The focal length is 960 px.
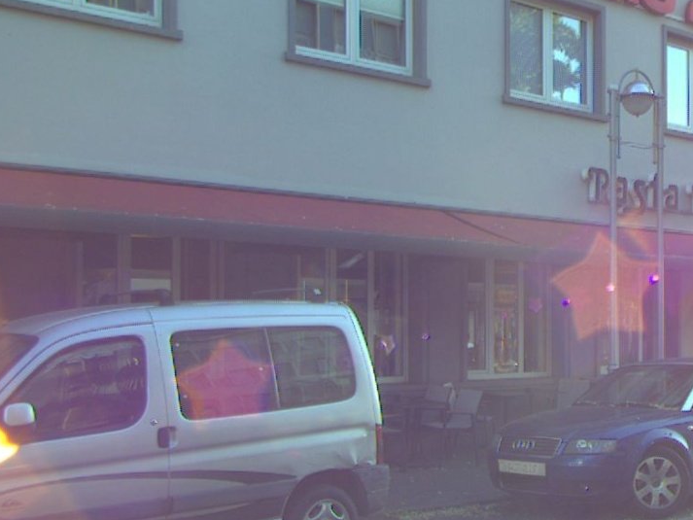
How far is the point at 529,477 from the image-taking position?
8.18 m

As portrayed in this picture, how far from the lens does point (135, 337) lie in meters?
5.87

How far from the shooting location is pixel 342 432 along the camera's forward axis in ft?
21.3

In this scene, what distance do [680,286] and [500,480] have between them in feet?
27.1

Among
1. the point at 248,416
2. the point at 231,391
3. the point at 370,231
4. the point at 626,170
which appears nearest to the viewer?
the point at 248,416

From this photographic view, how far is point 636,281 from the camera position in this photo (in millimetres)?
18307

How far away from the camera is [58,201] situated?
826 cm

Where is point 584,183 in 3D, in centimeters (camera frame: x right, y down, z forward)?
(356, -110, 1407)

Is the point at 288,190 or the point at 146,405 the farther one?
the point at 288,190

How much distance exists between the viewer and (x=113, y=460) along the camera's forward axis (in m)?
5.59

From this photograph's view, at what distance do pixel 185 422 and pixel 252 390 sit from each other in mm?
627

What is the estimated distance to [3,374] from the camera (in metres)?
5.44

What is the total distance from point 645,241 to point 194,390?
771cm

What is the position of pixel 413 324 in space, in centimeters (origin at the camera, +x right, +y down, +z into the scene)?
(89, 80, 1241)

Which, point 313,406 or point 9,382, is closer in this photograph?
point 9,382

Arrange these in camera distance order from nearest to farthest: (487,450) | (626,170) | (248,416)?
1. (248,416)
2. (487,450)
3. (626,170)

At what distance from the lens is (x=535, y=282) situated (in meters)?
14.0

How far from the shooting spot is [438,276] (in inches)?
497

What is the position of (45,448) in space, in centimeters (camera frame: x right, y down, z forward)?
(-163, 100, 542)

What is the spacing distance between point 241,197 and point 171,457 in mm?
4813

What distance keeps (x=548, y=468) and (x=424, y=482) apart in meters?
1.92

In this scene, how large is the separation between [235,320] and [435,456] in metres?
5.57

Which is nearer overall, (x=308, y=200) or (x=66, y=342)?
(x=66, y=342)
